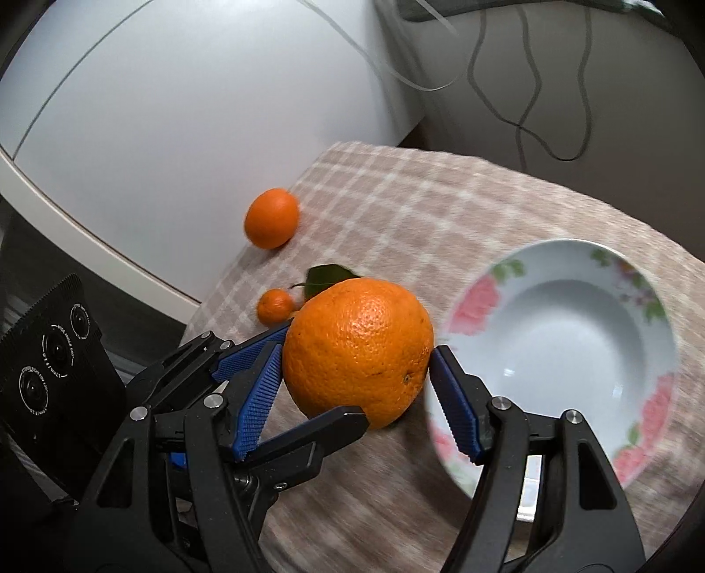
Question: From the camera's point of view, which is nearer: the spot at pixel <432, 72> or the white wall at <176, 132>?
Answer: the white wall at <176, 132>

Question: Which one's nearer, the spot at pixel <291, 277> or the large orange at <359, 350>?
Answer: the large orange at <359, 350>

Question: Depth check: which is nearer the camera, the white flowered plate at <568, 343> or the spot at pixel <280, 105>?
Answer: the white flowered plate at <568, 343>

Question: Is the small tangerine at <276, 306> nearer to the camera than the spot at pixel <298, 99>, or the other way round?
Answer: the small tangerine at <276, 306>

